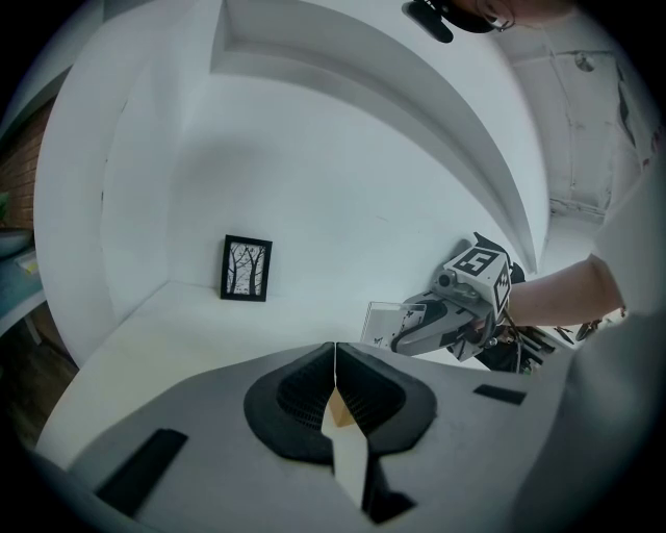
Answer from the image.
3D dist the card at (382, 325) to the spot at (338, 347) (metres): 0.072
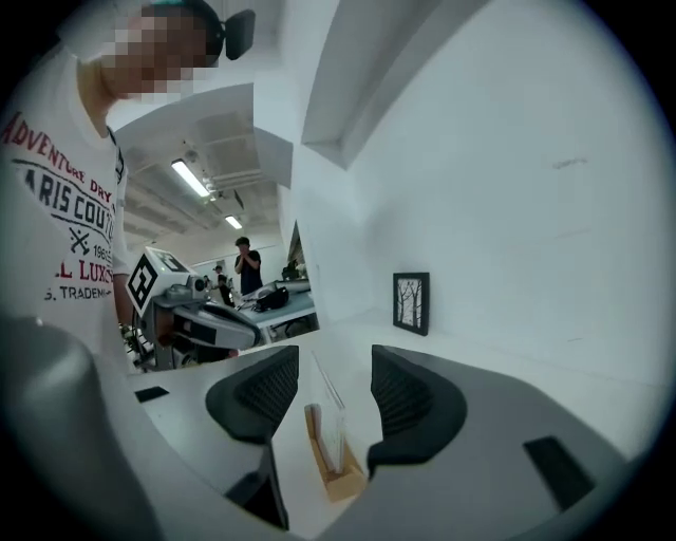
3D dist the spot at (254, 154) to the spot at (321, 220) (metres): 2.866
